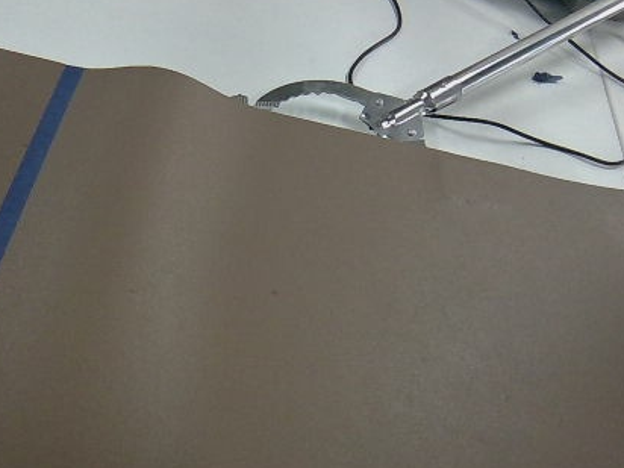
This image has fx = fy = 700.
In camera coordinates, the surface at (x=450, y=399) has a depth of 0.30 metres.
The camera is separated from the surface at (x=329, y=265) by 0.33 metres.
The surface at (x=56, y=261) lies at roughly 0.29 metres from the camera.
